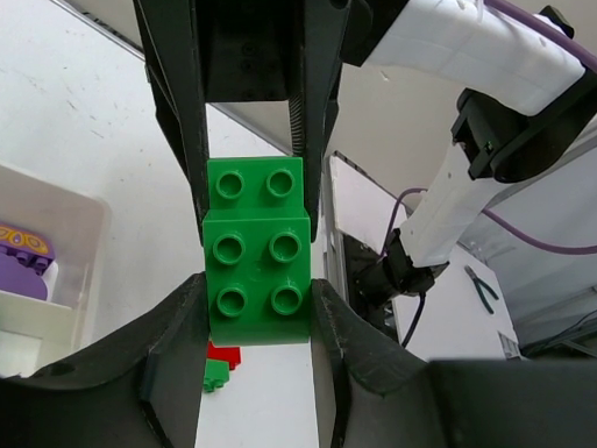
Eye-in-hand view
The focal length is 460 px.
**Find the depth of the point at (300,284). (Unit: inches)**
5.5 inches

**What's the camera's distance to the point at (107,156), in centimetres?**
52.3 centimetres

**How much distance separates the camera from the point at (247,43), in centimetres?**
18.3 centimetres

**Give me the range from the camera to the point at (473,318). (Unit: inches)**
38.1 inches

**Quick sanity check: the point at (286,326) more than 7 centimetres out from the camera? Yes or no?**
Yes

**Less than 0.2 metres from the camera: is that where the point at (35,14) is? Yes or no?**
No

